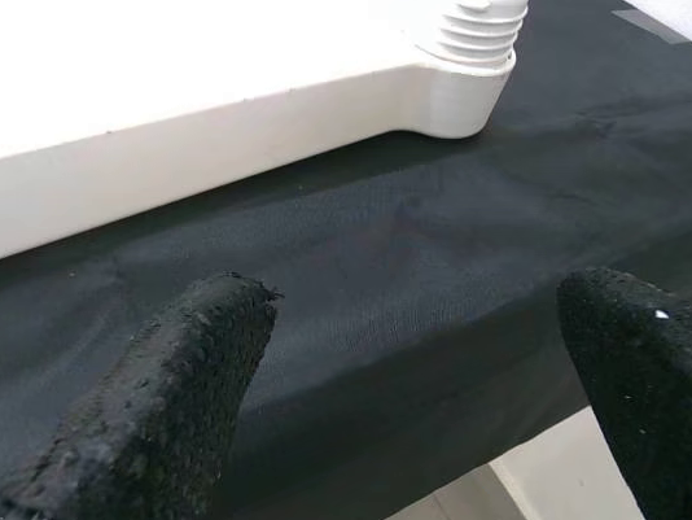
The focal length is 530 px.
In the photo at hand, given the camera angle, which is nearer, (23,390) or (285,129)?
(23,390)

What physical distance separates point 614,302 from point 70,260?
6.62 inches

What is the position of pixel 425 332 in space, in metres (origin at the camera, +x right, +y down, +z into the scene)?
(0.027, 0.025, 0.179)

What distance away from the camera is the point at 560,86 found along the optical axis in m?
0.312

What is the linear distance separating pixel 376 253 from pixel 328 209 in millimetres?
29

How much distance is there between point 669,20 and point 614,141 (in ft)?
0.747

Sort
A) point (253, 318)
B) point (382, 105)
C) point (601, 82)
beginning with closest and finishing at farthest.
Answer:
point (253, 318), point (382, 105), point (601, 82)

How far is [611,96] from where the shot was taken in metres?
0.314

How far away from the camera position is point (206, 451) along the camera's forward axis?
7.5cm

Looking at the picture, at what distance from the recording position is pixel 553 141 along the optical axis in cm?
26.7

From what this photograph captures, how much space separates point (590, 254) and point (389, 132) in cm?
10.7

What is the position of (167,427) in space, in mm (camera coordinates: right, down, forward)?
(-21, 20, 65)

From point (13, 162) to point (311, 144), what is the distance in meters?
0.108

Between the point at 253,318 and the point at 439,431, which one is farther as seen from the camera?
the point at 439,431

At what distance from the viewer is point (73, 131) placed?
172 millimetres

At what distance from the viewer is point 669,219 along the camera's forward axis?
240mm

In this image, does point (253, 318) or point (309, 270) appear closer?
point (253, 318)

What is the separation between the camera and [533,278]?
200mm

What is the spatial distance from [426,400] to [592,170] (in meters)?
0.149

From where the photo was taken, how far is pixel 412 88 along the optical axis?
0.763ft

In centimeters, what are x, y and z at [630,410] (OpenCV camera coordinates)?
(4.3, 2.3, 7.8)

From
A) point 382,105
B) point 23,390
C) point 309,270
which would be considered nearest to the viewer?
point 23,390

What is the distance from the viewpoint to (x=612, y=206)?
238 mm
